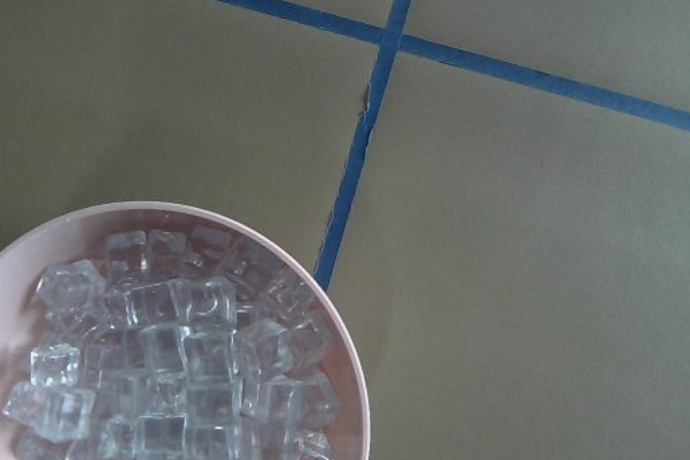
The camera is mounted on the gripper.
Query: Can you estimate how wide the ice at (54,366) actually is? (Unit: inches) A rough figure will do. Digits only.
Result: 1
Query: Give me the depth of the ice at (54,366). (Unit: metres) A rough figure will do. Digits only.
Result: 0.31
